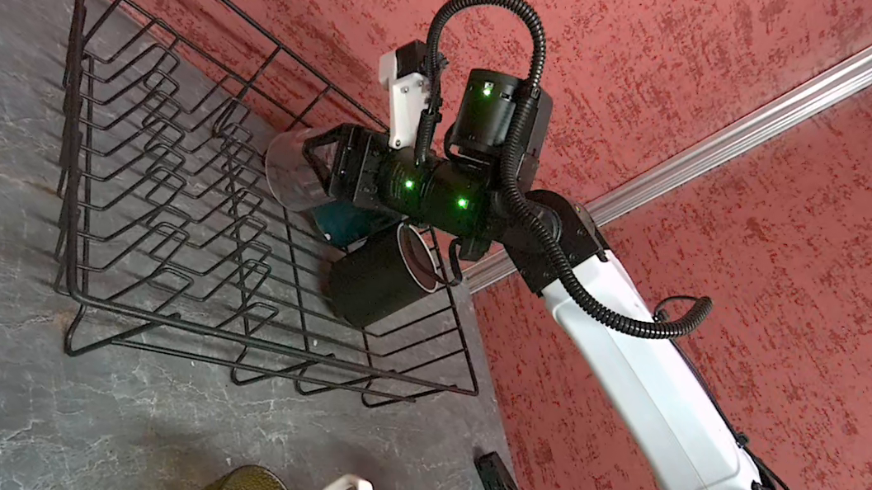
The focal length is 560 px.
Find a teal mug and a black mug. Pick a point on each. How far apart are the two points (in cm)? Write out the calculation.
Teal mug: at (338, 221), depth: about 65.7 cm
Black mug: at (374, 285), depth: about 60.7 cm
Difference across the image: about 8.0 cm
Depth difference = 65.7 - 60.7 = 5.0 cm
Distance = sqrt(difference across the image^2 + depth difference^2) = sqrt(8.0^2 + 5.0^2) = 9.4 cm
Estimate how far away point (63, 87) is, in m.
0.48
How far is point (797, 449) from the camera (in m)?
0.72
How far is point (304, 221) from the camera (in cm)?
69.7
